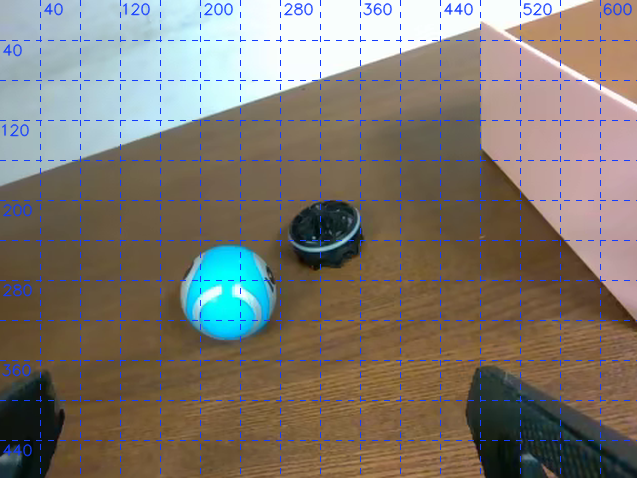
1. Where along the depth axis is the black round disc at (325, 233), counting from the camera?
30.4 centimeters
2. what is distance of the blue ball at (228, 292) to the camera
25.0 centimeters
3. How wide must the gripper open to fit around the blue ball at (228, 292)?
5.7 centimeters
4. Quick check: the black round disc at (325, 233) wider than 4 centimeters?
Yes
